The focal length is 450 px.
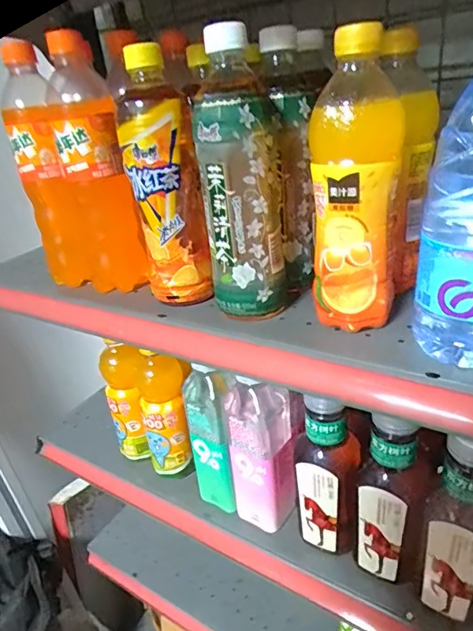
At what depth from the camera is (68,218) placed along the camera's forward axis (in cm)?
46.2

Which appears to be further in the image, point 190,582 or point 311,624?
point 190,582

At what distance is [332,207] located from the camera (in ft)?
1.031

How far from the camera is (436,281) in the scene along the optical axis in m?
0.282

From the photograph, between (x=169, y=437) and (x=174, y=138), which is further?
(x=169, y=437)

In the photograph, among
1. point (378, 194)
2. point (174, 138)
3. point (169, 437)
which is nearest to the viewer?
point (378, 194)

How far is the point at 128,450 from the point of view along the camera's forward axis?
2.058 feet

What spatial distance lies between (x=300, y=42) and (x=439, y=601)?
1.662 ft

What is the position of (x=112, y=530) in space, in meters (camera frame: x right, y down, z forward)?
(-0.239, 0.414, 0.859)

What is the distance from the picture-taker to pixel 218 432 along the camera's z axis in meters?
0.495

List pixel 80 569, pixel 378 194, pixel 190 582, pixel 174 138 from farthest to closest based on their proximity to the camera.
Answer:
1. pixel 80 569
2. pixel 190 582
3. pixel 174 138
4. pixel 378 194

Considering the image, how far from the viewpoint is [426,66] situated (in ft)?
1.519

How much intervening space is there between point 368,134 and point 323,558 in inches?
17.82

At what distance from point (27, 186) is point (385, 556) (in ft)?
1.676

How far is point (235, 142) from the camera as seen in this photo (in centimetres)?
32.2

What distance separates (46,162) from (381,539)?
49.0 cm

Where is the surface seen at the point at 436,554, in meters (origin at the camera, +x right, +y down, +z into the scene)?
(0.172, 0.206, 0.384)

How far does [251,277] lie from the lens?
1.205ft

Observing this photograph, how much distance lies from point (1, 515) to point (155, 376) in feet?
1.801

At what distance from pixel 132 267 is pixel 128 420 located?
0.229 m

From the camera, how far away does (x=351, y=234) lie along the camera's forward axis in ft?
1.038

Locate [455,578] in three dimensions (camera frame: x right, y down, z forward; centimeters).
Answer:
(19.2, 23.1, 39.1)

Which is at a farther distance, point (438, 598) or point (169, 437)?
point (169, 437)
